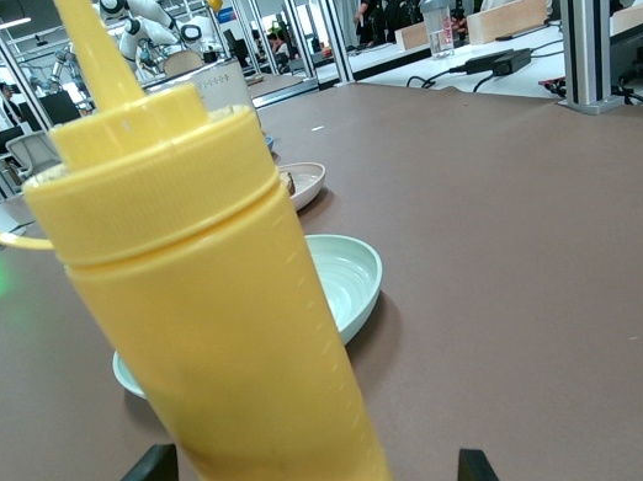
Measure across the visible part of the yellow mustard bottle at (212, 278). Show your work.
Real span ≈ 5.5 cm
Edges: (107, 337), (300, 231)
Apparent span = √((300 - 107)² + (337 - 231)²) = 220 px
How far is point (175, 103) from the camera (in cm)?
10.1
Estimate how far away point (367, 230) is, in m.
0.466
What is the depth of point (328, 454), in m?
0.145
